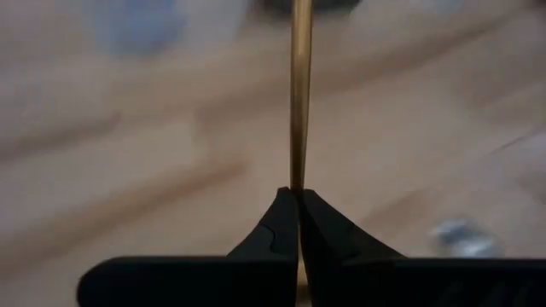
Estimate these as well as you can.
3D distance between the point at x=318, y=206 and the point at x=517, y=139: 13.4 inches.
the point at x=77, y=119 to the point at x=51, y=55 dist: 2.3 inches.
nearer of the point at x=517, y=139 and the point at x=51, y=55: The point at x=51, y=55.
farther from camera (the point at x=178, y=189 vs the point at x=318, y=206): The point at x=178, y=189.
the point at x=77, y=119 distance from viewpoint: 7.6 inches.
